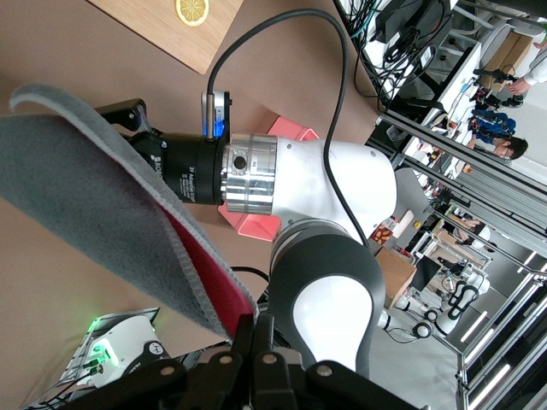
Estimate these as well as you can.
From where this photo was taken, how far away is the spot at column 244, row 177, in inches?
12
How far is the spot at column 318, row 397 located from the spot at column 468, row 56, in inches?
89
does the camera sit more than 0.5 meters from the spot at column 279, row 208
no
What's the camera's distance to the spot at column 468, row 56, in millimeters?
1856
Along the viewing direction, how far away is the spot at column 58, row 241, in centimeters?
61
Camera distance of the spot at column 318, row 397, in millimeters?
105
